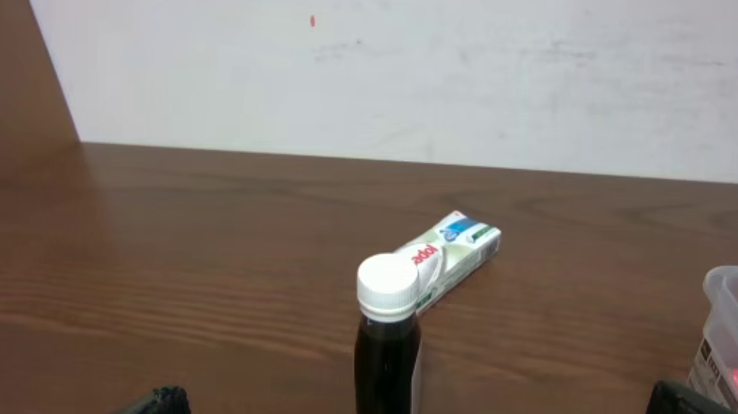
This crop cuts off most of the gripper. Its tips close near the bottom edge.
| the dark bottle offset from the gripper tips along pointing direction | 11.9 cm |
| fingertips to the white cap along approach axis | 12.2 cm |
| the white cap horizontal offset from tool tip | 0.7 cm left |
